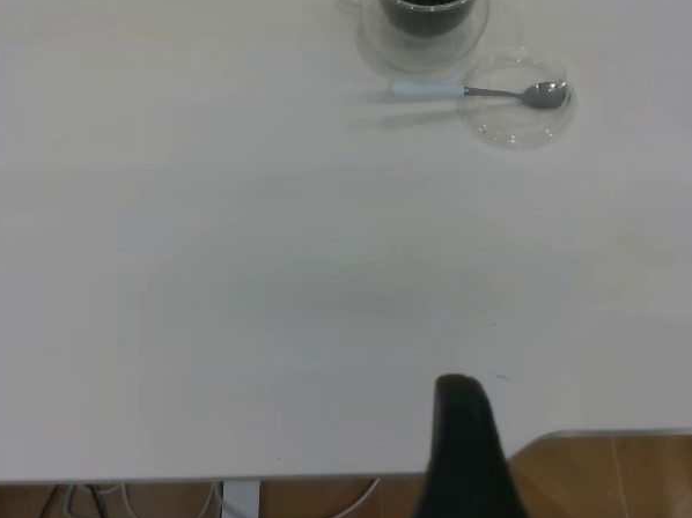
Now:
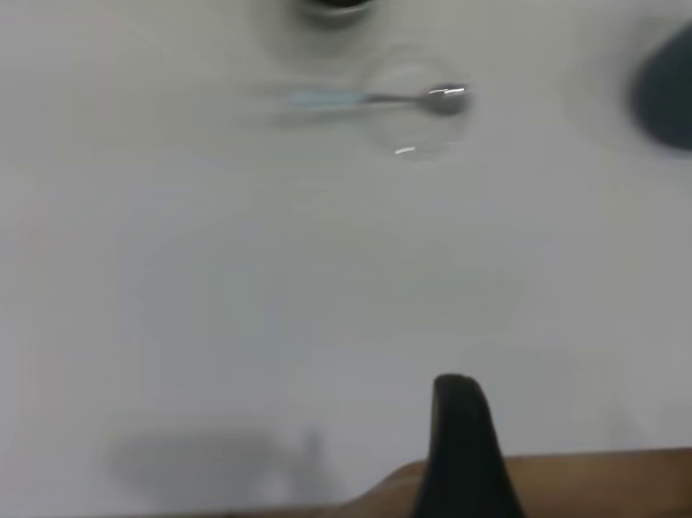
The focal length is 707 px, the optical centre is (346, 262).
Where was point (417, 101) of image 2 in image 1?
[518, 97]
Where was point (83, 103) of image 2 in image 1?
[210, 116]
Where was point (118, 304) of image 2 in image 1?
[238, 283]
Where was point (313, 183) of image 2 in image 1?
[418, 173]
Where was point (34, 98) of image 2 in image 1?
[168, 114]
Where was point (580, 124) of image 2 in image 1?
[685, 110]
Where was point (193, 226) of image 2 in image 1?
[307, 213]
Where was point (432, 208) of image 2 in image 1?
[538, 191]
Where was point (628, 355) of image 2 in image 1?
out of view
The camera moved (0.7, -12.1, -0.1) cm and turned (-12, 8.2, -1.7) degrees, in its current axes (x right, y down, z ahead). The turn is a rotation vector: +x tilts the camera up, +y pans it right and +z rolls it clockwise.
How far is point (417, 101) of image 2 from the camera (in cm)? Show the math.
In image 1: (518, 97)
Lens distortion: small
With the camera's turn undone = (518, 97) rotated by (12, -8.2, 1.7) degrees = (429, -59)
Parallax in y = -59 - 101 = -160 px
Pixels from centre = -59 - 262 = -321 px
Depth = (focal length · move down - pixels from centre · move ahead) / parallax = (707 · (-12.1) - (-321) · (-0.1)) / (-160) = (-8554.7 - 32.1) / (-160) = -8586.8 / (-160) = 53.7 cm
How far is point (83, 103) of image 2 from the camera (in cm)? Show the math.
In image 1: (210, 116)
Lens distortion: small
With the camera's turn undone = (210, 116) rotated by (12, -8.2, 1.7) degrees = (94, -64)
Parallax in y = -64 - 103 = -167 px
Pixels from centre = -64 - 262 = -326 px
Depth = (focal length · move down - pixels from centre · move ahead) / parallax = (707 · (-12.1) - (-326) · (-0.1)) / (-167) = (-8554.7 - 32.6) / (-167) = -8587.3 / (-167) = 51.4 cm
